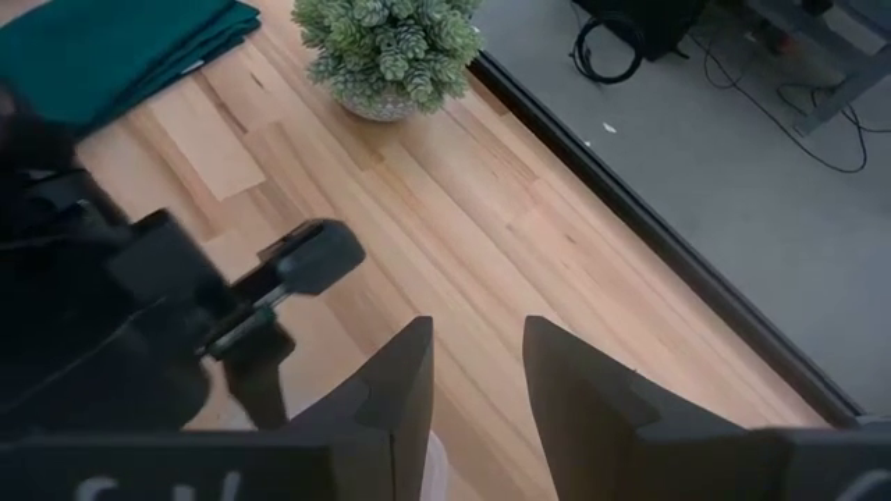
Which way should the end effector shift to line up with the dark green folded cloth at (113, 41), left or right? left
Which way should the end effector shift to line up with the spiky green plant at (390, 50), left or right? left
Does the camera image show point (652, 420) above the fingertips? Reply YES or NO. NO
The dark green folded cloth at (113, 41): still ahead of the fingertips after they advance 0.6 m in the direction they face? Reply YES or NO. NO
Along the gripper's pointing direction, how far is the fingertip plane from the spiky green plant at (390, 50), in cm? 25.7 cm
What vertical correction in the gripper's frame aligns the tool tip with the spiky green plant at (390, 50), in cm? up by 7.8 cm
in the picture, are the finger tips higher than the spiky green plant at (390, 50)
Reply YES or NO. NO
